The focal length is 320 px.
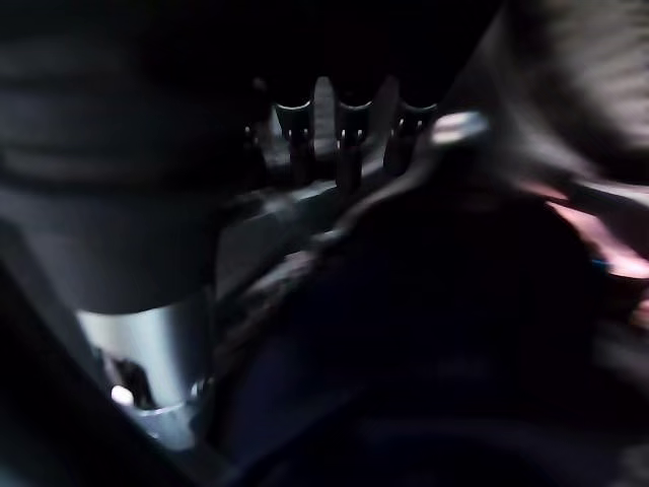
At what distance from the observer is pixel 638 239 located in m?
0.14

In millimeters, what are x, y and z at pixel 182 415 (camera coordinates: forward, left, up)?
(103, 41, -50)

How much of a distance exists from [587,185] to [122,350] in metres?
0.21

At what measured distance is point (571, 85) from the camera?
14.6 centimetres

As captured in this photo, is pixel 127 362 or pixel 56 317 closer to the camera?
pixel 127 362

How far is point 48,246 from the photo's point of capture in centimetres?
6.0

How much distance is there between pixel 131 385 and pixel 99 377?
53 mm

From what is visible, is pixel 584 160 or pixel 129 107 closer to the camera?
pixel 129 107

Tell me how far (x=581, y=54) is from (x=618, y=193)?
0.212ft

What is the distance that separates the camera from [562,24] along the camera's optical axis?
0.444 ft

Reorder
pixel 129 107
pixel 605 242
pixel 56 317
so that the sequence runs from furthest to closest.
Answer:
1. pixel 605 242
2. pixel 56 317
3. pixel 129 107

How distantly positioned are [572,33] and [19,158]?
199 millimetres

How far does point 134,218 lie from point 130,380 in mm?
42

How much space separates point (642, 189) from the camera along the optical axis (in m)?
0.14

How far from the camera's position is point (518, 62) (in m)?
0.15

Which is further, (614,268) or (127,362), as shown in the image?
(614,268)

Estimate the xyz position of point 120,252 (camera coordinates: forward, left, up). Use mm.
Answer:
(63, 37, 1)

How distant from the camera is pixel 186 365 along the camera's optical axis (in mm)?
81

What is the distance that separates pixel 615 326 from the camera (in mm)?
127

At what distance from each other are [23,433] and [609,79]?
0.918 ft

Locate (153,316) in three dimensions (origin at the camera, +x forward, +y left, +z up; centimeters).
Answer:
(7.2, 3.5, -1.3)

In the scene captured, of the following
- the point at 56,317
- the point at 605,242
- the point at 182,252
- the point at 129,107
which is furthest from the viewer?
the point at 605,242

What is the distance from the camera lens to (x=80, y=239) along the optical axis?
0.06 metres
